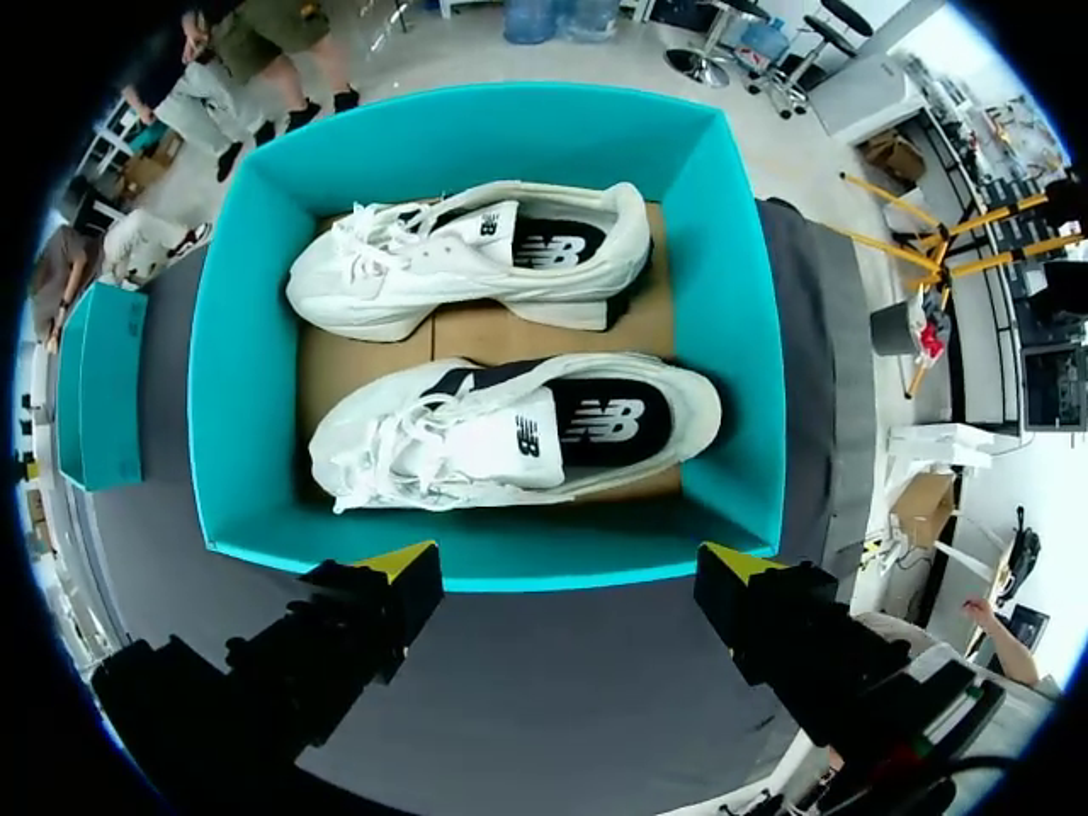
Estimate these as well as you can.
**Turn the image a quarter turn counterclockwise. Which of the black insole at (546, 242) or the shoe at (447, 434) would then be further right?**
The shoe

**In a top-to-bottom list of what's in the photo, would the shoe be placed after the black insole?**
Yes

